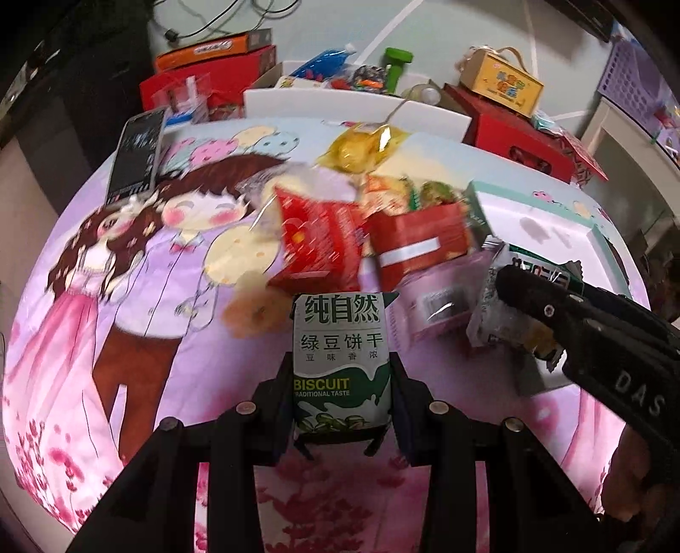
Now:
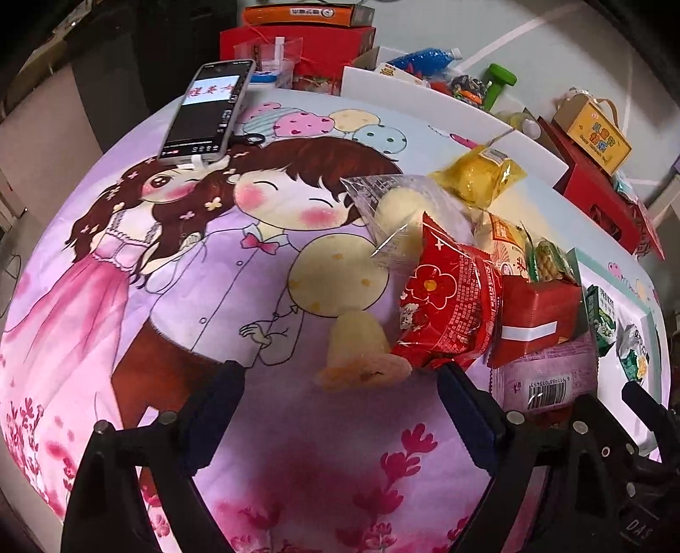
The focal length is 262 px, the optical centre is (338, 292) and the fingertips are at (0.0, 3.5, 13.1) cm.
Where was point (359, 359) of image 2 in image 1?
[246, 301]
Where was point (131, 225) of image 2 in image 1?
[93, 261]
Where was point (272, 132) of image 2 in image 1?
[188, 164]
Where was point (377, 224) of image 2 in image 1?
[261, 209]
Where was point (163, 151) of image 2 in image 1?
[108, 199]
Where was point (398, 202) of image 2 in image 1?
[270, 188]
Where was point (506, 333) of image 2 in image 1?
[384, 260]
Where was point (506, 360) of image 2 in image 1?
[394, 284]
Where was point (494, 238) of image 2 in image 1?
[368, 191]
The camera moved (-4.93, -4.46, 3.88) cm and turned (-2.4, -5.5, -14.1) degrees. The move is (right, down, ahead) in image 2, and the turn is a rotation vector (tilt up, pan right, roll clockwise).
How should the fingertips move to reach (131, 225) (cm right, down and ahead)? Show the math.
Same point in image 1: (93, 261)
Lens distortion: too large to triangulate
Depth ≈ 16.2 cm
Right of the camera ≈ -17.3 cm
Down from the camera ≈ -5.6 cm
From the fingertips = (right, down, depth) - fingertips = (-17.3, -5.6, 16.2) - (0.0, 3.5, 13.1) = (-17.3, -9.1, 3.1) cm
Between the fingers? no
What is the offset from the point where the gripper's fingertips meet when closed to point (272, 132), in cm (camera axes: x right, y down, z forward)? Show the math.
Same point in image 1: (188, 164)
Lens distortion: too large to triangulate
Depth ≈ 23.3 cm
Right of the camera ≈ -7.0 cm
Down from the camera ≈ -16.9 cm
From the fingertips = (right, down, depth) - fingertips = (-7.0, -16.9, 23.3) - (0.0, 3.5, 13.1) = (-7.0, -20.4, 10.2) cm
Between the fingers? no
